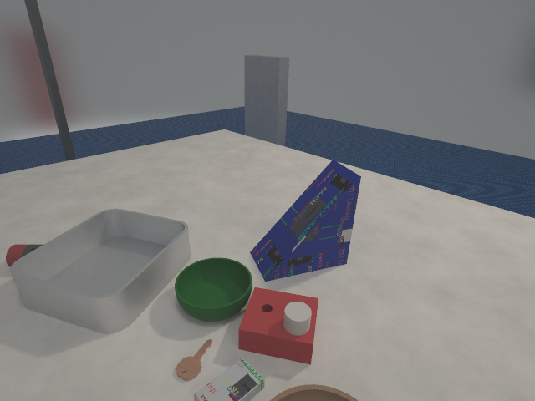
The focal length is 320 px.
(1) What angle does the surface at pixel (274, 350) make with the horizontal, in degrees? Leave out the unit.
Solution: 90
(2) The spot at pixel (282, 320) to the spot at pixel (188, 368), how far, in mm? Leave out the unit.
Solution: 105
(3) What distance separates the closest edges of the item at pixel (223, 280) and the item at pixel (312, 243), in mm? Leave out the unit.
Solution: 30
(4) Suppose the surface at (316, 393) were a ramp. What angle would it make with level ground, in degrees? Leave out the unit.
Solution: 73
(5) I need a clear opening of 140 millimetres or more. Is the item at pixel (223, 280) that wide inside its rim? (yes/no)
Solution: No.
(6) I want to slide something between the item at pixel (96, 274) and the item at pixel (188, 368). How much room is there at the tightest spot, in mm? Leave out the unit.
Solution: 84
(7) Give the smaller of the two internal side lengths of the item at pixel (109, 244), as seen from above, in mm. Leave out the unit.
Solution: 146
